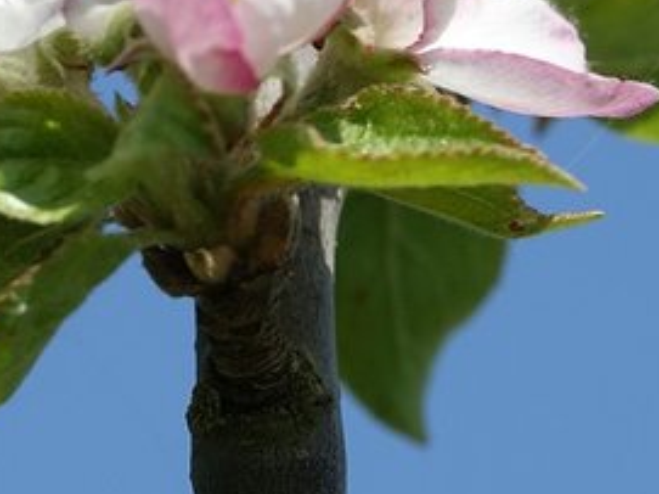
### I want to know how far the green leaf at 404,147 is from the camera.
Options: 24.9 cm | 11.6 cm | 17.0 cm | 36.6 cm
36.6 cm

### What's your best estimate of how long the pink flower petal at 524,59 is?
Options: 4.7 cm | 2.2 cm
2.2 cm

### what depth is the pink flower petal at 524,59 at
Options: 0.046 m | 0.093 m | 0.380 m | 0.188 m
0.380 m

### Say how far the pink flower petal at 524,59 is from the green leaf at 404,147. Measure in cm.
2.0 cm

